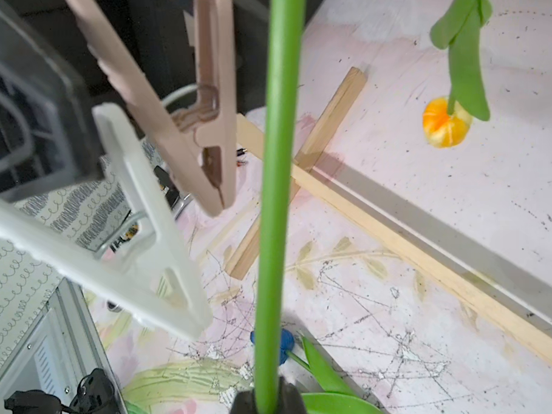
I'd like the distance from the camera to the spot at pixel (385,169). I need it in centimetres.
Around 43.3 cm.

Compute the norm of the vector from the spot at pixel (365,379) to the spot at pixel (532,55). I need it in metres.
~0.319 m

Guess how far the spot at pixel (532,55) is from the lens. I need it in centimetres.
Close to 38.5 cm.

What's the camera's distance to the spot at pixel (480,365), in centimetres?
Roughly 33.1 cm.

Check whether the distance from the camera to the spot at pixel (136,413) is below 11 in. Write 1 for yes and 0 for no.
0

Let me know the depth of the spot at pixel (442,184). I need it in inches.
It's about 15.5 in away.

